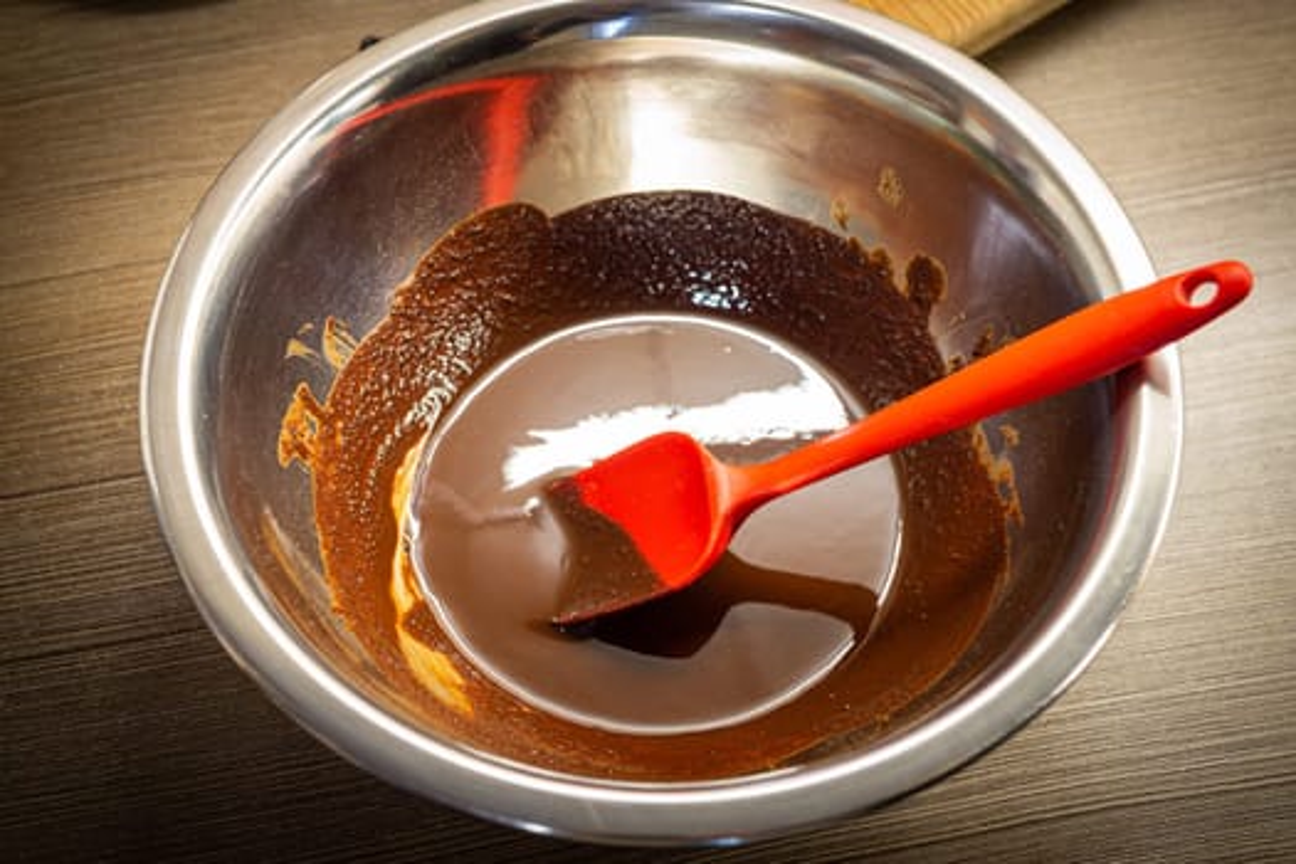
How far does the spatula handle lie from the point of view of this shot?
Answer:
64.7 centimetres.
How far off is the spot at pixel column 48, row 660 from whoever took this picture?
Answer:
74.1 centimetres or so.
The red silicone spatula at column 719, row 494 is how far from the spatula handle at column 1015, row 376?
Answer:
I get 11.3 centimetres.
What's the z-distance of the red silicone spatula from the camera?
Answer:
Close to 70.2 centimetres.
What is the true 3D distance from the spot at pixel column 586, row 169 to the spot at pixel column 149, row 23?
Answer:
Roughly 24.8 centimetres.
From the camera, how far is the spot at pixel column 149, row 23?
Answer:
90.4 centimetres.
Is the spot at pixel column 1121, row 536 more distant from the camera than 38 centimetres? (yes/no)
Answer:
yes
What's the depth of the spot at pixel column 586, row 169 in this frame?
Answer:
77.4 centimetres.
